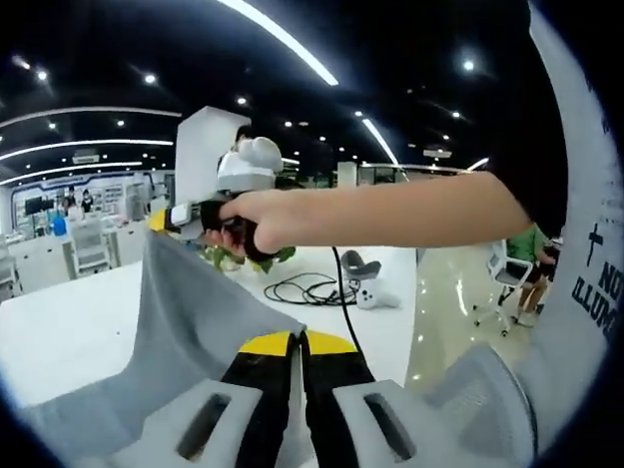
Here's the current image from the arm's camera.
- Which is more close to camera, the spot at (242, 363) or the spot at (440, 318)?
- The spot at (242, 363).
- Which is further into the scene, the spot at (373, 109) or the spot at (450, 162)?
- The spot at (450, 162).
- As seen in the photo, which lies farther from the camera: the spot at (263, 65) or the spot at (348, 111)?
- The spot at (348, 111).
- please estimate depth for the spot at (234, 64)
(in feet)
- Around 7.3 ft.
- Straight-line distance, the spot at (450, 162) to the spot at (234, 64) in feet?
- Around 19.8 ft.
